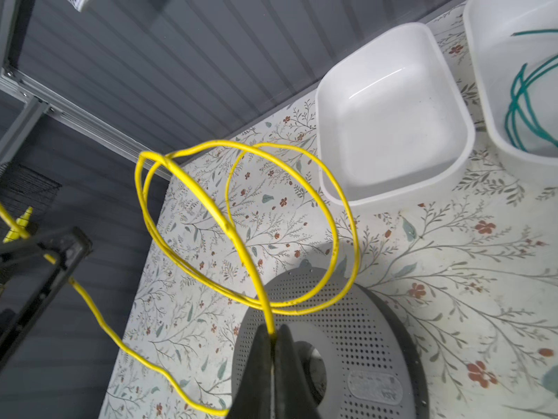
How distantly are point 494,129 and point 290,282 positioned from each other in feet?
0.798

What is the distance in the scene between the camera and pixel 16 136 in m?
0.546

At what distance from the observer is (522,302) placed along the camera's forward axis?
21.0 centimetres

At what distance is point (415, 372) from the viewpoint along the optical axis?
0.685 feet

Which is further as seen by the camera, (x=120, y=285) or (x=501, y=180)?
(x=120, y=285)

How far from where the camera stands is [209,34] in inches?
18.06

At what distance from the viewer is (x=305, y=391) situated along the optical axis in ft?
0.205

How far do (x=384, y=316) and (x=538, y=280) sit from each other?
0.135 metres

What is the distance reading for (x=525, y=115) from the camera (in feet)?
0.825

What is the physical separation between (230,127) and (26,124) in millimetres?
497

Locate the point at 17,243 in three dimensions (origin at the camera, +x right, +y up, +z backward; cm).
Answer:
(-13.7, -1.7, -12.0)

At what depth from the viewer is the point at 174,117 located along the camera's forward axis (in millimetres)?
659

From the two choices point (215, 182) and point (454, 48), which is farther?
point (215, 182)

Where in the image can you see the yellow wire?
[227, 224]

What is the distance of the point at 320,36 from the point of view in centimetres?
45.1

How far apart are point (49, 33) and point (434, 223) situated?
781 mm

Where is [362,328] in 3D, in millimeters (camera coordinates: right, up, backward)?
(76, -102, -218)

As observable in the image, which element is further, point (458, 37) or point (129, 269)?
point (129, 269)
